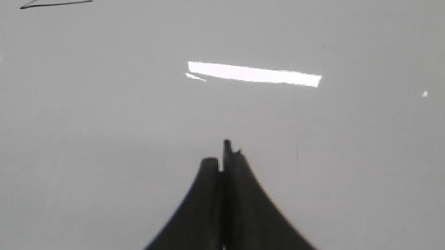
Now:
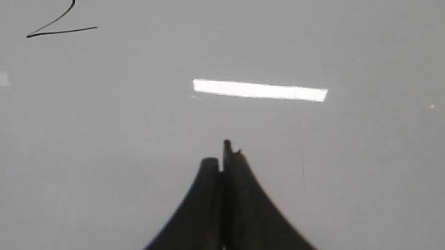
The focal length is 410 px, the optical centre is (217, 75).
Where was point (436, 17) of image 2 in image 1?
[437, 6]
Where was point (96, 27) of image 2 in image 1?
[91, 0]
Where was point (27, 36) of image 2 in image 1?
[21, 7]
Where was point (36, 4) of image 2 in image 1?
out of view
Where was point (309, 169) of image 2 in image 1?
[300, 154]
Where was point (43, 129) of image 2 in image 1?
[34, 103]
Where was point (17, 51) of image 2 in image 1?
[10, 22]
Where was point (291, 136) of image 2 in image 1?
[284, 120]
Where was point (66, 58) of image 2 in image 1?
[59, 32]
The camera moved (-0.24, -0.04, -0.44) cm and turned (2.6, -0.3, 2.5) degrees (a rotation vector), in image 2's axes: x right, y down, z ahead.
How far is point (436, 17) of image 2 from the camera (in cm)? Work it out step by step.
In image 1: (437, 6)
Lens distortion: small
Corrected for the turn = (437, 6) rotated by (-2.6, 0.3, -2.5) degrees = (435, 15)
Parallax in y = 15 - 17 = -2 px, too small to triangulate
Depth by eye ≈ 37.4 cm
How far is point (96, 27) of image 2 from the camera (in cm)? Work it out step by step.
In image 1: (91, 0)
Lens distortion: small
Corrected for the turn = (91, 0) rotated by (-2.6, 0.3, -2.5) degrees = (91, 25)
Parallax in x = 91 - 96 = -5 px, too small to triangulate
Depth by eye ≈ 37.9 cm
